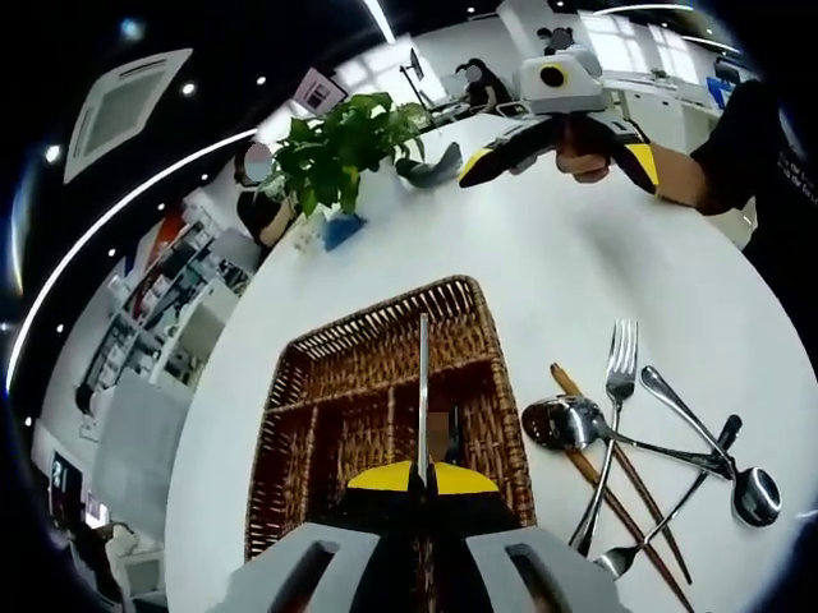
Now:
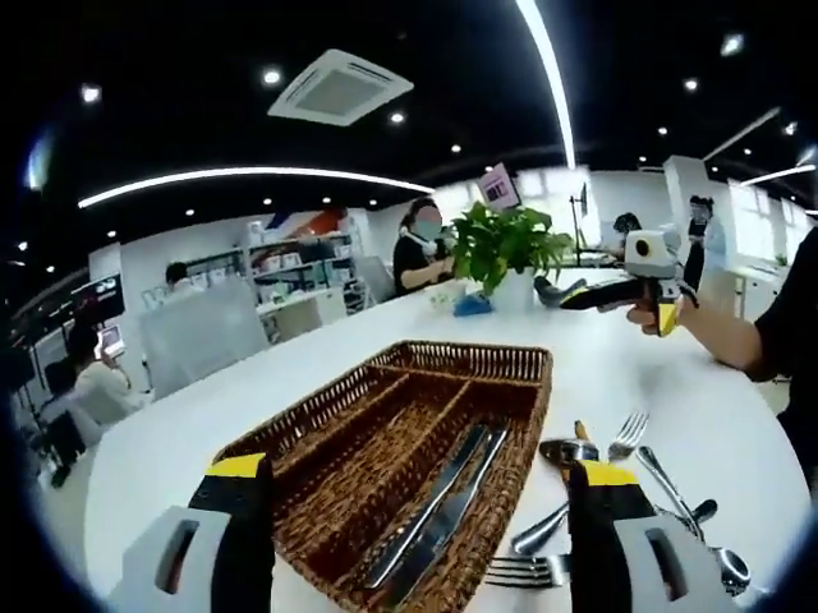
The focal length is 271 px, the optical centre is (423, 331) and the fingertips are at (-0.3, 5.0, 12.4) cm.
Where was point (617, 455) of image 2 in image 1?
[619, 398]
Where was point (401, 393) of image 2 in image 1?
[326, 433]
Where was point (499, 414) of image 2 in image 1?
[450, 399]
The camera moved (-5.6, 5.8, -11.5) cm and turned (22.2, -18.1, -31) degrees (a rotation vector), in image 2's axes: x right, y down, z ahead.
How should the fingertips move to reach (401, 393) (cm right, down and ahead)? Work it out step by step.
Same point in image 1: (326, 433)
Lens distortion: small
Without the rotation = (326, 433) rotated by (-22.2, 18.1, 31) degrees = (331, 501)
Disparity in y = 501 - 393 = 108 px
Pixels from centre = 501 - 331 = 170 px
Depth = (focal length · move down - pixels from centre · move ahead) / disparity = (271 · 5.8 - 170 · (-11.5)) / 108 = (1571.8 - (-1955)) / 108 = 3526.8 / 108 = 32.7 cm
Right of the camera ≈ -2.7 cm
Down from the camera ≈ 7.7 cm
From the fingertips = (right, down, depth) - fingertips = (-2.7, 7.7, 32.7) - (-0.3, 5.0, 12.4) = (-2.4, 2.7, 20.3) cm
Would closing now pinch that exact spot? no
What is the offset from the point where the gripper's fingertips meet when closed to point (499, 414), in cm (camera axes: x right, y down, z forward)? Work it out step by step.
Same point in image 1: (450, 399)
Lens distortion: small
Without the rotation = (450, 399) rotated by (-22.2, 18.1, 31) degrees = (469, 568)
Disparity in y = 568 - 414 = 154 px
Pixels from centre = 568 - 331 = 237 px
Depth = (focal length · move down - pixels from centre · move ahead) / disparity = (271 · 5.8 - 237 · (-11.5)) / 154 = (1571.8 - (-2725.5)) / 154 = 4297.3 / 154 = 27.9 cm
Right of the camera ≈ 8.2 cm
Down from the camera ≈ 9.1 cm
From the fingertips = (right, down, depth) - fingertips = (8.2, 9.1, 27.9) - (-0.3, 5.0, 12.4) = (8.5, 4.1, 15.5) cm
Would closing now pinch that exact spot? no
